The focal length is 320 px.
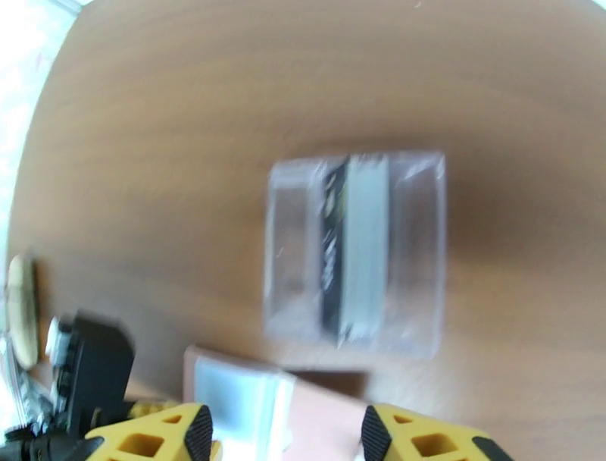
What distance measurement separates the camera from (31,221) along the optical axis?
33.7cm

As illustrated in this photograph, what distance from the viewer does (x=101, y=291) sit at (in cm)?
28.5

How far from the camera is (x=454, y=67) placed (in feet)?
0.650

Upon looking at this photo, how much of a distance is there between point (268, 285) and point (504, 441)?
0.242 meters

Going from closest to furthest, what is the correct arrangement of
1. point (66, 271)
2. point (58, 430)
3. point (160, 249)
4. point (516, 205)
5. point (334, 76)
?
point (58, 430), point (516, 205), point (334, 76), point (160, 249), point (66, 271)

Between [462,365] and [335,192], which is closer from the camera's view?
[335,192]

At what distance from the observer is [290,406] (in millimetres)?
221

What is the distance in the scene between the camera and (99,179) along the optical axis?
0.950 ft

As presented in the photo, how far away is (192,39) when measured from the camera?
0.865 feet

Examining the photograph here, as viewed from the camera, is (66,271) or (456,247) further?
(66,271)

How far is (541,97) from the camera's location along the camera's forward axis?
177mm

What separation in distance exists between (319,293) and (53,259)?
35.2cm

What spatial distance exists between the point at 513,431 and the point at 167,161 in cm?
38.5

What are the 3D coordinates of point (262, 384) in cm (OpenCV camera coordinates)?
(-2.6, 10.0, 22.7)

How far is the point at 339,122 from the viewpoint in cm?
22.3

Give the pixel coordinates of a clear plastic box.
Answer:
[355,250]

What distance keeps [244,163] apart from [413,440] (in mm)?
224

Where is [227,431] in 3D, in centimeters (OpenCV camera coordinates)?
(-5.9, 15.0, 23.4)
